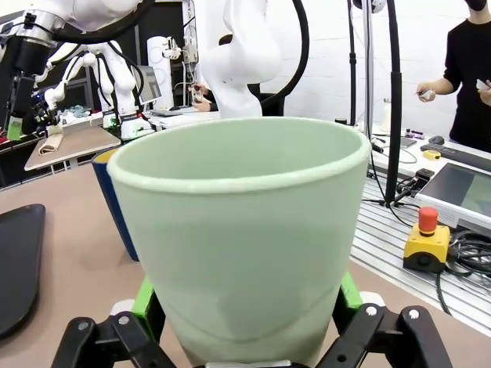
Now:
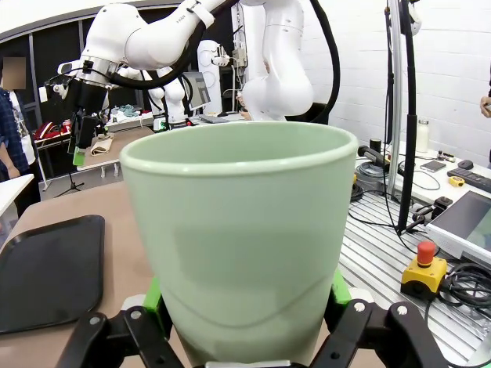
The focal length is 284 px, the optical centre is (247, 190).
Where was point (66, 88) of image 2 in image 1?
[3, 47]
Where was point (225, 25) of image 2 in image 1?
[176, 21]
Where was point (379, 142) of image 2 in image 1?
[345, 122]
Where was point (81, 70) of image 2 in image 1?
[22, 25]
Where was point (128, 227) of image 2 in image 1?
[73, 215]
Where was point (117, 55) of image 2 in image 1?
[64, 9]
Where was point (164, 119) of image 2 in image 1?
[113, 115]
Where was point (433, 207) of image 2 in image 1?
[415, 178]
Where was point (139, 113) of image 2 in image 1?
[89, 113]
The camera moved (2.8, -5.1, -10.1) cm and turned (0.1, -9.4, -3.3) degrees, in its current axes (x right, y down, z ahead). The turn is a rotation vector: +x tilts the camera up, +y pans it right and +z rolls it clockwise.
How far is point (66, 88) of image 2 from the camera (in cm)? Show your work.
Same point in image 1: (3, 47)
Lens distortion: too large to triangulate
Depth ≈ 45.6 cm
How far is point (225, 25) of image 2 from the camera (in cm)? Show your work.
Same point in image 1: (176, 21)
Lens distortion: too large to triangulate
Depth ≈ 465.3 cm
